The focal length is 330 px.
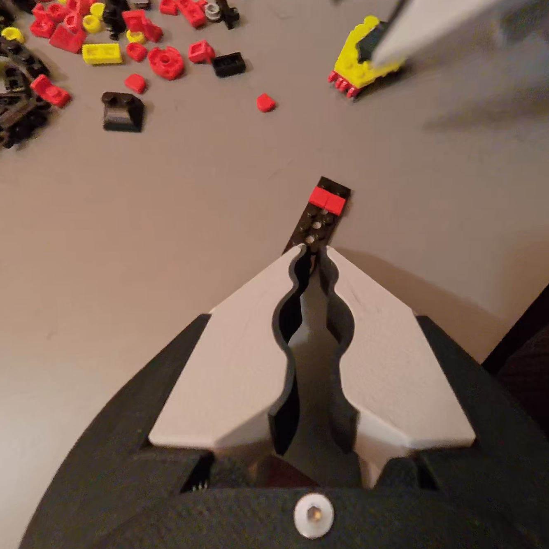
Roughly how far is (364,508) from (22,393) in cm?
14.5

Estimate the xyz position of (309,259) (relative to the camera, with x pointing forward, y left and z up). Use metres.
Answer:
(0.143, -0.017, 0.006)

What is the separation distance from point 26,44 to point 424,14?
18.6 centimetres

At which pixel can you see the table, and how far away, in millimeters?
(96, 280), 154 millimeters

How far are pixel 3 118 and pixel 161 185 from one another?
0.07 meters

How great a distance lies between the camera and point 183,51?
18.5 cm

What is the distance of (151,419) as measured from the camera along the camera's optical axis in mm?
71

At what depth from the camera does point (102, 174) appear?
16.7 cm

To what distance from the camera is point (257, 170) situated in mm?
167

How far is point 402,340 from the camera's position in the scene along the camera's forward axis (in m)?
0.08

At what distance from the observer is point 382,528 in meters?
0.04

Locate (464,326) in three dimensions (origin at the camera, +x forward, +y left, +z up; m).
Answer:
(0.144, -0.091, -0.025)

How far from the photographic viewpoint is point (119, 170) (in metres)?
0.17

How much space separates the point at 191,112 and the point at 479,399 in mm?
175

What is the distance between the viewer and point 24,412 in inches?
5.53
